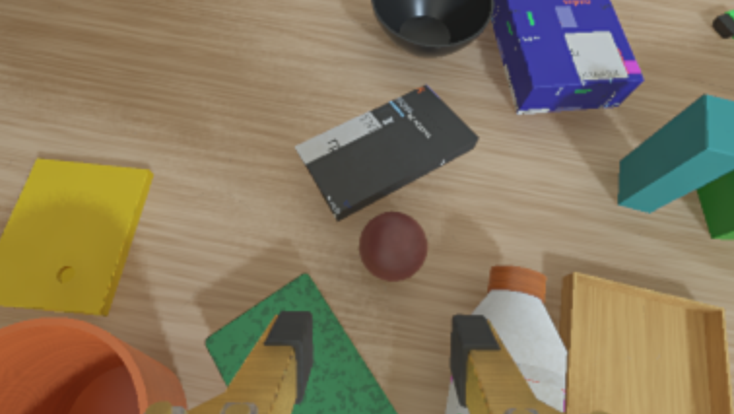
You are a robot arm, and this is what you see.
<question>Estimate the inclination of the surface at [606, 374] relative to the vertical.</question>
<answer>90 deg</answer>
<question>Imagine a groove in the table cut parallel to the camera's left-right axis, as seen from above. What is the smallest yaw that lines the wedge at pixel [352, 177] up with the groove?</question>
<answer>30 deg</answer>
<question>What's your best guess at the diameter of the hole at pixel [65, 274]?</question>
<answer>1 cm</answer>
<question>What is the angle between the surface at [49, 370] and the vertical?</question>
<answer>10 deg</answer>
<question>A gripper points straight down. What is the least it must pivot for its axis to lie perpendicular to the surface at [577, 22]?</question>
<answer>0 deg</answer>
